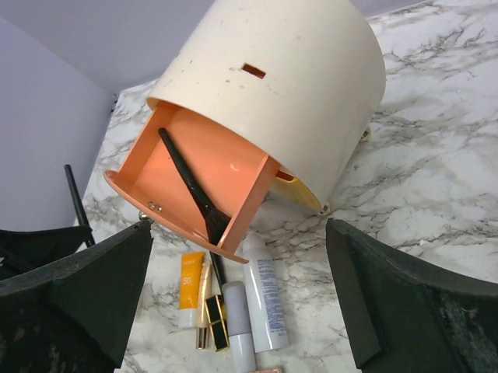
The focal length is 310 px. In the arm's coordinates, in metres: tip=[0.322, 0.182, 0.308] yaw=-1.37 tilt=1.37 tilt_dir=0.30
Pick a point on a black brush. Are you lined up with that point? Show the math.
Black brush: at (216, 221)
Where the gripper would land if lowered straight down: (358, 298)
Gap right in the image ≈ -0.082 m
Gap up in the image ≈ 0.053 m
Image right, in the arm's axes = (cos(yaw), sin(yaw)) = (cos(-1.37), sin(-1.37)) = (0.199, -0.980)
Image up, in the arm's axes = (-sin(yaw), cos(yaw)) = (0.980, 0.199)
Move = gap right · image right + gap up · image up = -0.082 · (0.199, -0.980) + 0.053 · (0.980, 0.199) = (0.036, 0.091) m
Target = tip + move = (0.322, 0.182) + (0.036, 0.091) = (0.358, 0.273) m
Length of the move = √(0.036² + 0.091²) = 0.098 m
Lined up (within 0.02 m)? 0.098 ≥ 0.02, so no
